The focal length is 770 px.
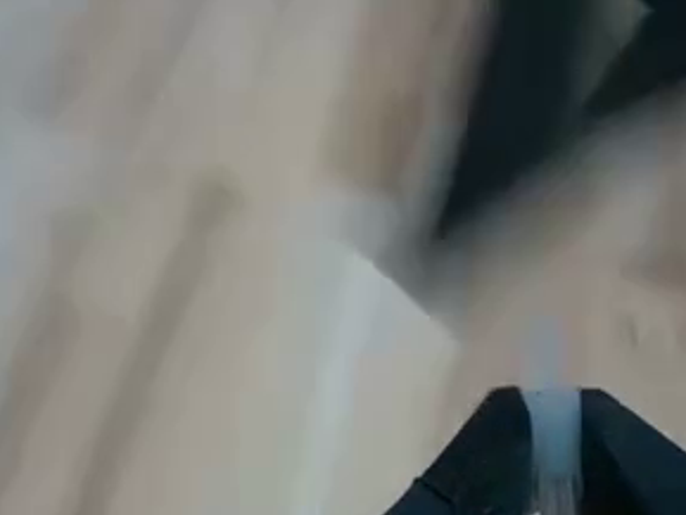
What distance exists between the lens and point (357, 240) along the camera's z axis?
0.323 meters

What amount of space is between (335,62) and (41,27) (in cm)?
15.1

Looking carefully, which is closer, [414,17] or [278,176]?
[278,176]

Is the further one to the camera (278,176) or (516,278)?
(278,176)

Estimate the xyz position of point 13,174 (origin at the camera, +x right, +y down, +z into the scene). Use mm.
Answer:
(-142, -36, 368)

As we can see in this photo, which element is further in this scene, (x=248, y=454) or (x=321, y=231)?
(x=321, y=231)

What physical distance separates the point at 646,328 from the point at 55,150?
269mm

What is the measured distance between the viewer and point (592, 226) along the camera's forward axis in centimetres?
31.0

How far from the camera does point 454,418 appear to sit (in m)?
0.278

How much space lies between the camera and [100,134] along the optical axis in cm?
37.3

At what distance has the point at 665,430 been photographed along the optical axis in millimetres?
262

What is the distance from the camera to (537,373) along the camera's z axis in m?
0.281

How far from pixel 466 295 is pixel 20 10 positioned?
0.277m

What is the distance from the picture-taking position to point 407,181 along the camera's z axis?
1.096 ft

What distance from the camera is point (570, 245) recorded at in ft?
1.006

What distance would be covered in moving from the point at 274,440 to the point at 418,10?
224mm

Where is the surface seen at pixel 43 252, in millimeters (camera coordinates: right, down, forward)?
(-121, -1, 344)

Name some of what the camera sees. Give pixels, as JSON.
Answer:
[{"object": "clear bag", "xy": [544, 418]}]
